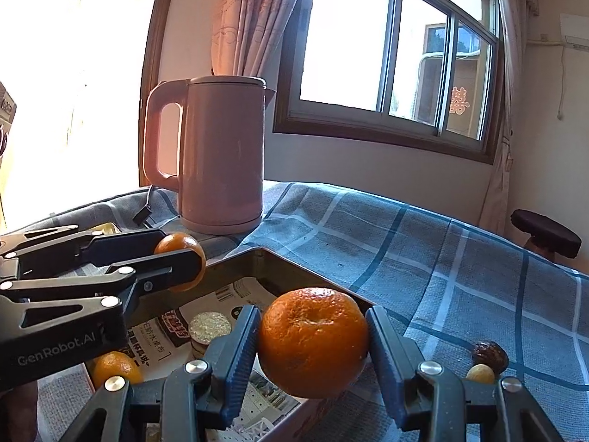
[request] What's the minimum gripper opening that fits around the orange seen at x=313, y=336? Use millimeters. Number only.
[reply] 42
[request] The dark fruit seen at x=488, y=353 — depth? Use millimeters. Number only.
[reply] 193
